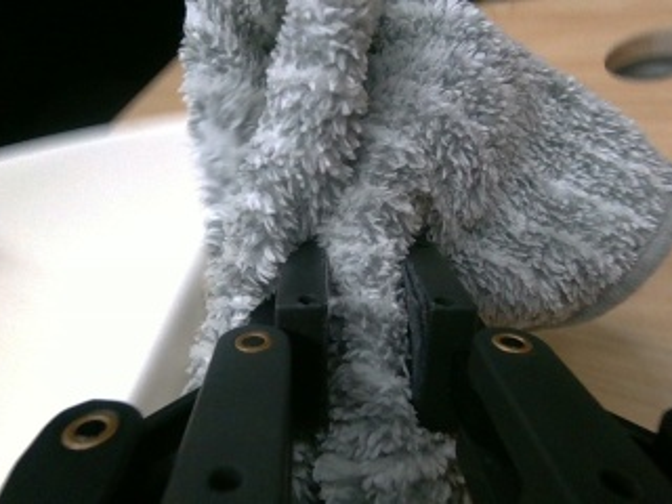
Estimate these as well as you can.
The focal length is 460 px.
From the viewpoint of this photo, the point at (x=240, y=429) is 5.5 cm away.
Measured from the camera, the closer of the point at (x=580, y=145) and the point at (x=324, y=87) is the point at (x=324, y=87).
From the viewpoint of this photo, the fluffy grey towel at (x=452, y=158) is 10.1 cm away.
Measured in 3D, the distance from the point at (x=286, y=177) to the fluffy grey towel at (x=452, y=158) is 3.7 cm.
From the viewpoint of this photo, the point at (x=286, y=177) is 9.1 cm away.
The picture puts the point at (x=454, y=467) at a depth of 8.5 cm.
